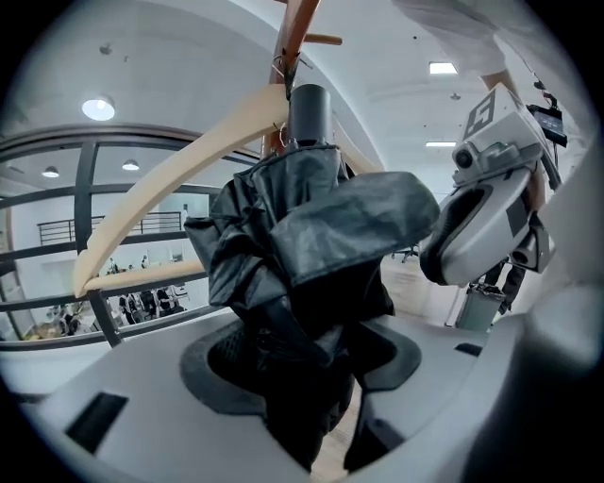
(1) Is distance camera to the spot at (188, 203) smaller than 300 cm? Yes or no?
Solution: no
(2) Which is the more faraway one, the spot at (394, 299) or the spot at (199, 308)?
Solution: spot at (394, 299)
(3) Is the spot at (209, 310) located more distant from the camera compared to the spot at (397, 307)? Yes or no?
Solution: no
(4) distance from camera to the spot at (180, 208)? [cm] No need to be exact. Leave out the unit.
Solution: 489
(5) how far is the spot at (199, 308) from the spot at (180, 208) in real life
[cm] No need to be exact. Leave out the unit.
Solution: 653
